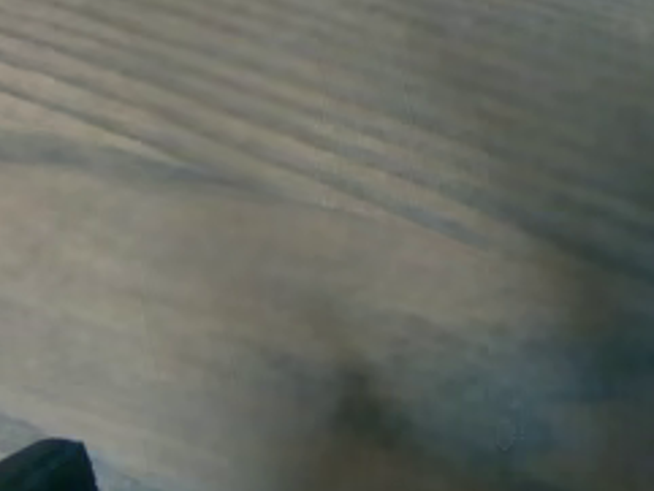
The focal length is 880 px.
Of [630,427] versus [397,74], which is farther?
[397,74]

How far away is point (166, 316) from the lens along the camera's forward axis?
7.80 inches

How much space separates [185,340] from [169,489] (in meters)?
0.030

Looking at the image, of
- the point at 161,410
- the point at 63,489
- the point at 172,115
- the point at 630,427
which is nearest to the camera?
the point at 63,489

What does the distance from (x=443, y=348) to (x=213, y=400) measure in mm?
48

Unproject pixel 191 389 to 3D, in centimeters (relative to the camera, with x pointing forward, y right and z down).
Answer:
(19.1, -2.6, 2.9)

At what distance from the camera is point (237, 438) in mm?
185

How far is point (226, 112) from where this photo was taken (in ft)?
0.705

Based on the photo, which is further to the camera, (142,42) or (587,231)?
(142,42)

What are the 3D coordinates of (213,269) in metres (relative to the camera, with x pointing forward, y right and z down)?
(0.200, -0.024, 0.005)

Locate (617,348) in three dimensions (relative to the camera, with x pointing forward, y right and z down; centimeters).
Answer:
(17.6, 6.0, 2.1)

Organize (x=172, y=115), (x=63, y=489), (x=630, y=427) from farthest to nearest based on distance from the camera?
(x=172, y=115), (x=630, y=427), (x=63, y=489)

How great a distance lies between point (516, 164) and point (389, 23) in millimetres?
50

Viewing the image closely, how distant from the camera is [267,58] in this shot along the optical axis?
0.718 ft

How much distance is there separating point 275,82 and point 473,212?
5.9cm

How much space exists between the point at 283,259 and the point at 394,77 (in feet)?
0.168

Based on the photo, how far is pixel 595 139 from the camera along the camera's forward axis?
0.194 metres

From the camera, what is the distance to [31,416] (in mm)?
196

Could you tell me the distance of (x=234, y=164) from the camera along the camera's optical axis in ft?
0.687

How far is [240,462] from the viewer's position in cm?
18.4

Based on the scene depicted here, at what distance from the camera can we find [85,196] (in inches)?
8.39

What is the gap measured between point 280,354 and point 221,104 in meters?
0.064
